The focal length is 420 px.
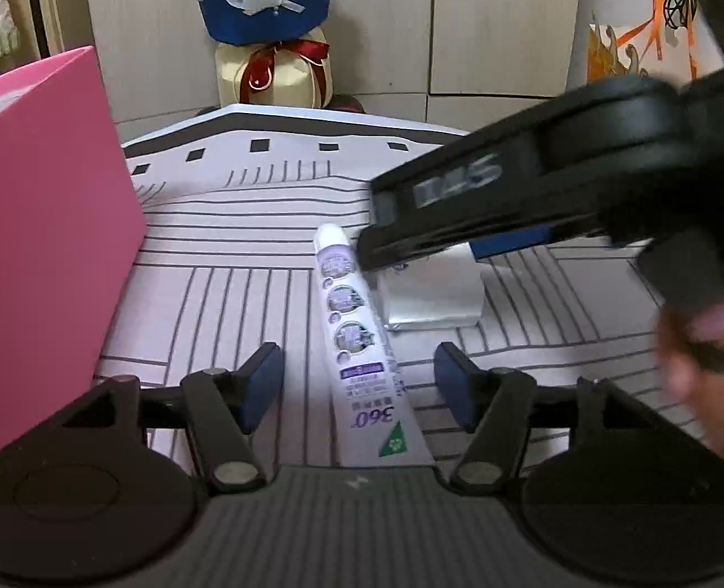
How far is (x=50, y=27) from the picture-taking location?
2.081 feet

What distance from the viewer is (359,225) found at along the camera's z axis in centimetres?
22.9

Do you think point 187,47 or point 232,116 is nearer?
point 232,116

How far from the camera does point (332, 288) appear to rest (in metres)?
0.183

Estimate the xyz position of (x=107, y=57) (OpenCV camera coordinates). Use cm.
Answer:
(-53.9, -48.5, 64.7)

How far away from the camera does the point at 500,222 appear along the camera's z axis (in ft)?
0.296

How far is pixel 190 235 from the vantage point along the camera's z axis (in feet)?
0.743

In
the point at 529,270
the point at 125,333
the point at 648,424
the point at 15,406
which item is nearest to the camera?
the point at 648,424

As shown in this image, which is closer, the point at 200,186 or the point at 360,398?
the point at 360,398

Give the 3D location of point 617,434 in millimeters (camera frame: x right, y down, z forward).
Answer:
(48, 28, 65)

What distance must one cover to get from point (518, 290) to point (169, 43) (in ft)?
2.707

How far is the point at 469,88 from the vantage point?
2.682ft

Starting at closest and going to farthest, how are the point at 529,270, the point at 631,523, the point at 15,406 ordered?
the point at 631,523, the point at 15,406, the point at 529,270

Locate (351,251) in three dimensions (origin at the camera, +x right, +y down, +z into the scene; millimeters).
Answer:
(-5, -20, 198)

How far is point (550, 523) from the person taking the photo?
1.94 inches

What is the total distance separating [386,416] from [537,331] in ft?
0.274

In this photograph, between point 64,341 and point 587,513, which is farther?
point 64,341

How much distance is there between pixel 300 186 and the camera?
261 mm

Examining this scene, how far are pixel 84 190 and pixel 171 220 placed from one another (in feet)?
0.283

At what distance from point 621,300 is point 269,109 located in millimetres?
328

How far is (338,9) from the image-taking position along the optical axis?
66.7 cm

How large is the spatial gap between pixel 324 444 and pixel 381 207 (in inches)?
3.45

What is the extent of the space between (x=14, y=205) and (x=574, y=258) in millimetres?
267
